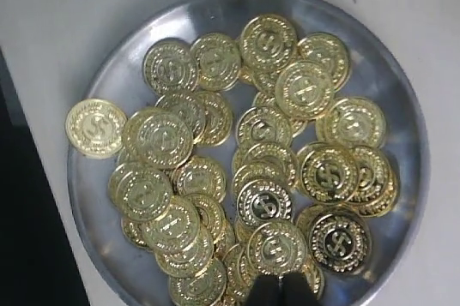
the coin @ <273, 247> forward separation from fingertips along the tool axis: 0.108 m
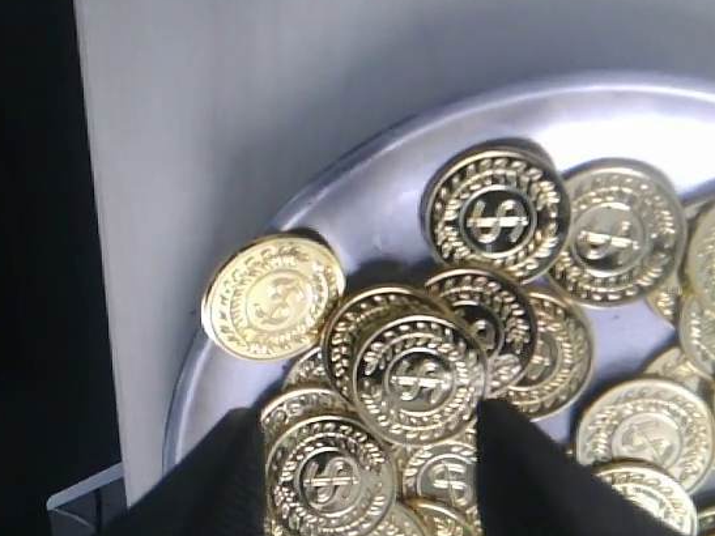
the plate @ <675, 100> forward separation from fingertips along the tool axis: 0.040 m
